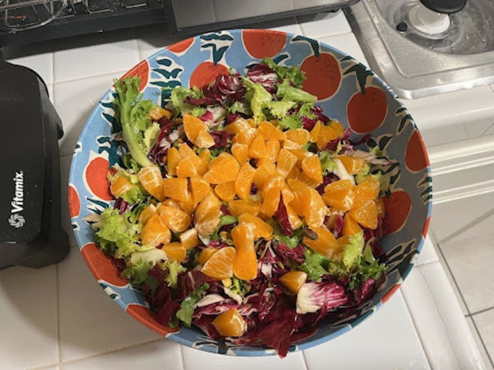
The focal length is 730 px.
**How far is the large ceramic bowl near [336, 102] from me, looking through this camera? I need it in cm. Roughly is fine.**
The distance from the camera to the large ceramic bowl near [336, 102] is 72cm.

**Along the viewing direction, how far away is the mandarin orange segment near [244, 252]? I need it in cm. Roughly is fine.**
The camera sees the mandarin orange segment near [244, 252] at a depth of 60cm.

**Distance of the green salad leaf near [135, 119] from camera < 150cm?**
yep

**Does the spot at [163, 167] lie farther from the camera than the spot at [442, 129]?**
nope

